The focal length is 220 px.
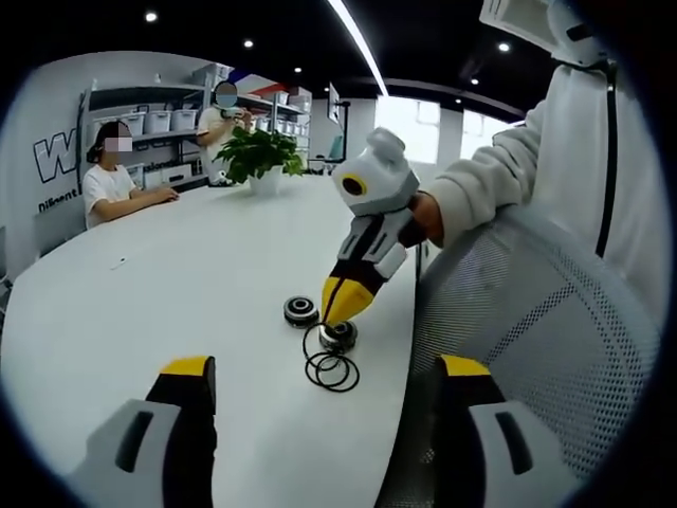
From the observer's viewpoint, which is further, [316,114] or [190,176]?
[316,114]

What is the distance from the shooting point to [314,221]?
0.597 metres

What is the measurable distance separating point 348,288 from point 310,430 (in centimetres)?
13.1

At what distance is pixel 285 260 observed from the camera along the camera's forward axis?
398 mm

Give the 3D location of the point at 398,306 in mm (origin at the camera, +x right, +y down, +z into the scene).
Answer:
(91, 69, 302)

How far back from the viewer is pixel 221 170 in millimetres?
1084

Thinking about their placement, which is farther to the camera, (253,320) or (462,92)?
(462,92)

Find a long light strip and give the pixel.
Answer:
[361, 43]

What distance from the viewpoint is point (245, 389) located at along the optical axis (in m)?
0.173

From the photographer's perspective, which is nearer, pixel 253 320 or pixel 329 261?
pixel 253 320

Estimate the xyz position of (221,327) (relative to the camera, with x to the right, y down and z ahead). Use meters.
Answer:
(-0.139, 0.087, 0.242)

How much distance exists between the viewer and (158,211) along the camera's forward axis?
0.712 metres

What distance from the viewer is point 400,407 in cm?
16.5

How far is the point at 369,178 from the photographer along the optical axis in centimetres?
19.6

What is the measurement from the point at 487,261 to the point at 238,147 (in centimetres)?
86.3

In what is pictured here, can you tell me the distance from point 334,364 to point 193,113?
267.0 cm

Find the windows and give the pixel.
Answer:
(407, 127)

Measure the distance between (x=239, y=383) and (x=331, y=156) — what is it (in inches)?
86.14

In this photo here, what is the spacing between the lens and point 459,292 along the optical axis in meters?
0.260
